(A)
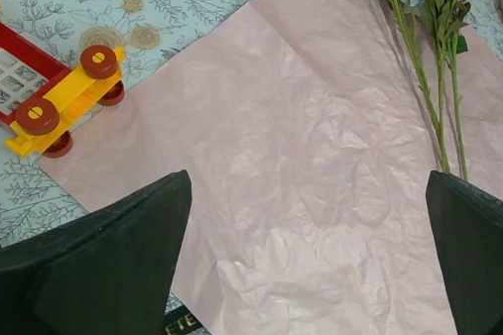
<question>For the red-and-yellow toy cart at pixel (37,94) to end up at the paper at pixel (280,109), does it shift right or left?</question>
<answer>right</answer>
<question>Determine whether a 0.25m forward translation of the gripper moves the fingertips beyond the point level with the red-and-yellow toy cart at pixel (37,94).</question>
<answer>Yes</answer>
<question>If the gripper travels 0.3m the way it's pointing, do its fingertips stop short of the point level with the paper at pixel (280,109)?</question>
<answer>No</answer>
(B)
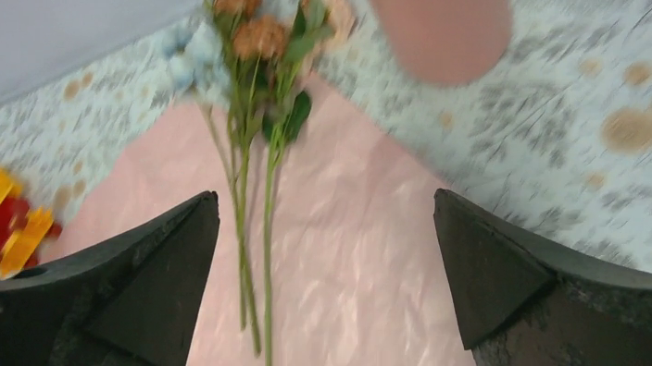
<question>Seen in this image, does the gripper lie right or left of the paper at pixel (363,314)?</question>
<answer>left</answer>
